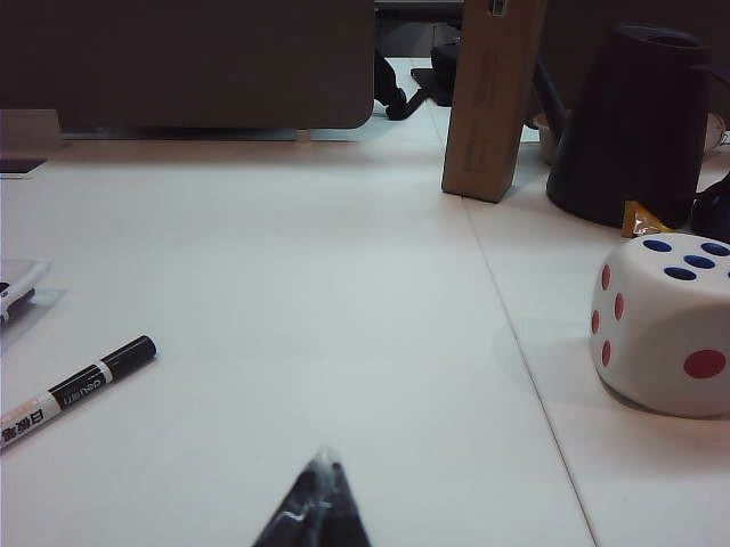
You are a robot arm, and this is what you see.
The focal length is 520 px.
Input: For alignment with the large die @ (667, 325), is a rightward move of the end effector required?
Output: yes
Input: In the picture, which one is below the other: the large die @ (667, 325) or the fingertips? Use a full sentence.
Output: In the picture, the fingertips are below the large die @ (667, 325).
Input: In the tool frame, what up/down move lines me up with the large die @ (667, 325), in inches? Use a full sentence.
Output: The gripper's vertical error to the large die @ (667, 325), expressed in its own frame, is 3.4 inches down.
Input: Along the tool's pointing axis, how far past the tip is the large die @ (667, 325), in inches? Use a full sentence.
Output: For the fingertips to be even with the large die @ (667, 325), the arm must advance 6.4 inches.
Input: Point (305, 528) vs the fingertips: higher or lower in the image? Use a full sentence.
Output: Point (305, 528) is lower in the image.
